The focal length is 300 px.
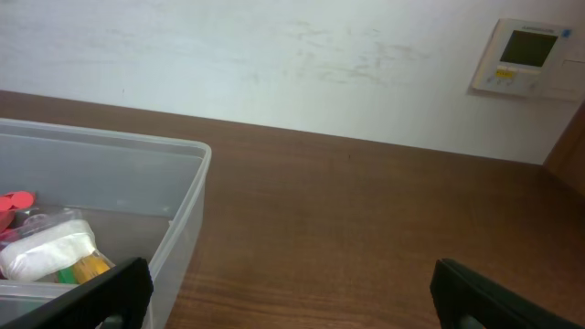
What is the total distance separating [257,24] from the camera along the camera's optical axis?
1.749ft

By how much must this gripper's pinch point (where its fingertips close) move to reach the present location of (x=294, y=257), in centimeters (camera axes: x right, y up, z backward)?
(0.6, -6.9, -23.4)

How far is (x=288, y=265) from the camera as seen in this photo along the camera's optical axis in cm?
31.7

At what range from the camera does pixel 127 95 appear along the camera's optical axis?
0.604 metres

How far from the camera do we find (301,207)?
0.407m

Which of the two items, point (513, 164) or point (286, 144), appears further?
point (513, 164)

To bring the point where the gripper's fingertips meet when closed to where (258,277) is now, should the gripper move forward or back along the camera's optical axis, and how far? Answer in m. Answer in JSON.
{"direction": "forward", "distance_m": 0.205}

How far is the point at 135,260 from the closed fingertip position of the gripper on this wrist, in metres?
0.047

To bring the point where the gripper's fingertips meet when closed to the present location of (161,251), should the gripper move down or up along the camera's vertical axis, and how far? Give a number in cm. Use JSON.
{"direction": "down", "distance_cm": 2.1}

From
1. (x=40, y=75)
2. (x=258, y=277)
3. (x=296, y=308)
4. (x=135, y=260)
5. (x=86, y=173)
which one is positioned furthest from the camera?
(x=40, y=75)

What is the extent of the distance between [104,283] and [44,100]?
71.0 centimetres

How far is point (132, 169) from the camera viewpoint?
324 mm

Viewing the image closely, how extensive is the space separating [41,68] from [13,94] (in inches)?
3.46

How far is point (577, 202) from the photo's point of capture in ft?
1.723

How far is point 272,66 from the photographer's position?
1.861 ft

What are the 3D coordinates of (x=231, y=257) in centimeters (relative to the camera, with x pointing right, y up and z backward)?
(-6.2, -10.0, -31.7)

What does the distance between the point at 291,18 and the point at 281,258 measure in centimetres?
41.4

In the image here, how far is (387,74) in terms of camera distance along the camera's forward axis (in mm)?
563

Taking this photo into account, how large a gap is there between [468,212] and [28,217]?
56.9cm

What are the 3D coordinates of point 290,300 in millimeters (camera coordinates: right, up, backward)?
(0, -130, -282)

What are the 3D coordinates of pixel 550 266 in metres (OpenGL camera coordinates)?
(0.330, -0.130, -0.371)

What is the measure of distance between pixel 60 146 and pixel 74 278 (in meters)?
0.145

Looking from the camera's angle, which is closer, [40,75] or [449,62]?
[449,62]

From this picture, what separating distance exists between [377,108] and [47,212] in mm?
548

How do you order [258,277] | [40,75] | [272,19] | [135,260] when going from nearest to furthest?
1. [135,260]
2. [258,277]
3. [272,19]
4. [40,75]

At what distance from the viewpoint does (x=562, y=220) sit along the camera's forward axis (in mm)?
465

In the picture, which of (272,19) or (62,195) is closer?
(62,195)
